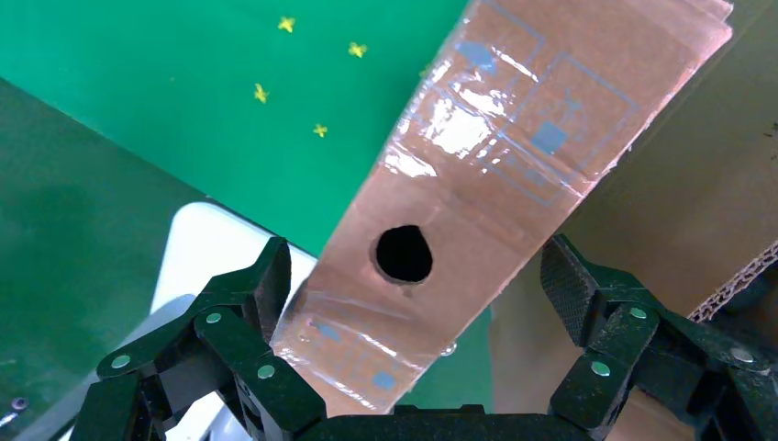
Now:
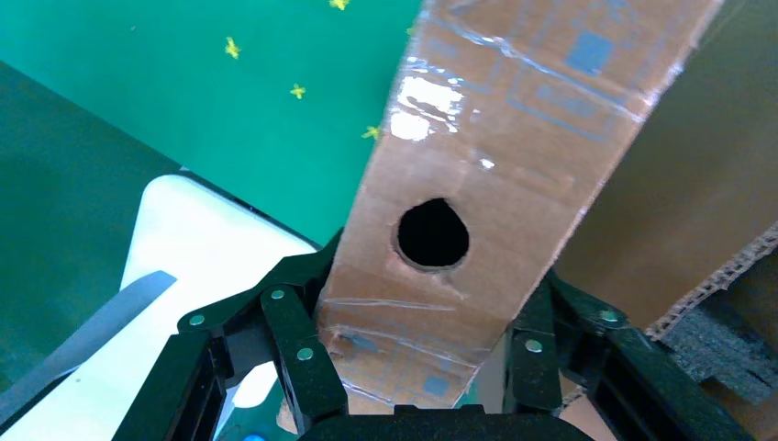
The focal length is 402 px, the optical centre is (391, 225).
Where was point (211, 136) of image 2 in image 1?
[239, 171]
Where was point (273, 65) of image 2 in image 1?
[297, 108]
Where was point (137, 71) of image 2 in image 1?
[174, 114]
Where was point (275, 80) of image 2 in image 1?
[298, 120]
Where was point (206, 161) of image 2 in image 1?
[235, 194]
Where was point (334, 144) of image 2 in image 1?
[353, 178]
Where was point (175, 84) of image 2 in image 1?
[208, 126]
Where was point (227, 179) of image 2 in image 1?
[253, 210]
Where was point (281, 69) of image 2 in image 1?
[304, 111]
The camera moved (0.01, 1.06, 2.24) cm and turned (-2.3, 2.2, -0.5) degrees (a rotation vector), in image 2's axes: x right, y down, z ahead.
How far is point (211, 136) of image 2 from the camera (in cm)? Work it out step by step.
In image 1: (239, 171)
Lens distortion: small
Without the rotation = (239, 171) rotated by (2.3, -2.2, 0.5) degrees = (221, 152)
Parallax in y = 152 − 136 = 16 px
Pixels from centre = 152 − 225 = -73 px
Depth = (focal length × move down − pixels from centre × move ahead) ÷ parallax = (402 × 1.06 − (-73) × 2.24) ÷ 16 = (426.12 − (-163.52)) ÷ 16 = 589.64 ÷ 16 = 36.9 cm
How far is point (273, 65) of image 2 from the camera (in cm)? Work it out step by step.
In image 1: (297, 108)
Lens distortion: small
Without the rotation = (297, 108) rotated by (2.3, -2.2, 0.5) degrees = (280, 88)
Parallax in y = 88 − 65 = 23 px
Pixels from centre = 88 − 225 = -137 px
Depth = (focal length × move down − pixels from centre × move ahead) ÷ parallax = (402 × 1.06 − (-137) × 2.24) ÷ 23 = (426.12 − (-306.88)) ÷ 23 = 733 ÷ 23 = 31.9 cm
